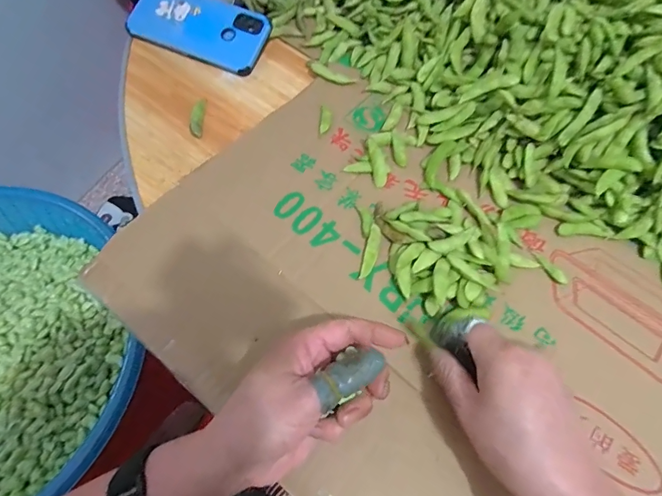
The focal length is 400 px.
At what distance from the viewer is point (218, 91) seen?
1.451 ft

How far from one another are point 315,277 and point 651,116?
1.105 ft

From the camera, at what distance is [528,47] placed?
1.307ft

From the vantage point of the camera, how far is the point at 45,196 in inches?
20.20

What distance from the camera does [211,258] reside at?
0.353 meters

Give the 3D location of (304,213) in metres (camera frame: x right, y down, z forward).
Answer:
(-0.026, -0.034, 0.382)

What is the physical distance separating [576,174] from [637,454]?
0.246 metres

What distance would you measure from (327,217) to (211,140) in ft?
0.506

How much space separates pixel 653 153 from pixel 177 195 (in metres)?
0.456

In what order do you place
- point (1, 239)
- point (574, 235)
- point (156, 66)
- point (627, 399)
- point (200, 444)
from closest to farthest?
point (200, 444) < point (627, 399) < point (574, 235) < point (156, 66) < point (1, 239)

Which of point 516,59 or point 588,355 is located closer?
point 588,355

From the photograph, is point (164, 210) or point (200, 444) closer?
point (200, 444)

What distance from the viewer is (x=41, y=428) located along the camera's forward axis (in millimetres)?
435

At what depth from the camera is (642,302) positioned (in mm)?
377

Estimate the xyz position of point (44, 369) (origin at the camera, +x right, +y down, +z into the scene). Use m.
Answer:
(-0.309, 0.130, 0.430)

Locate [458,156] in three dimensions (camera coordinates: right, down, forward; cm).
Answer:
(13.2, -9.6, 41.5)

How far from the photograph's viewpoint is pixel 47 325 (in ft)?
1.448

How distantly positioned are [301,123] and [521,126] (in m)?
0.219

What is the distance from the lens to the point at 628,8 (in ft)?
1.185

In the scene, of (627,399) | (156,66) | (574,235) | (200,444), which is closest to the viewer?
(200,444)

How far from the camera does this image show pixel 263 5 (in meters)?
0.476

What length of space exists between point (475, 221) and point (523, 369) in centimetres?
16.9

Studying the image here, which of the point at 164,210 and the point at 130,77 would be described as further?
the point at 130,77
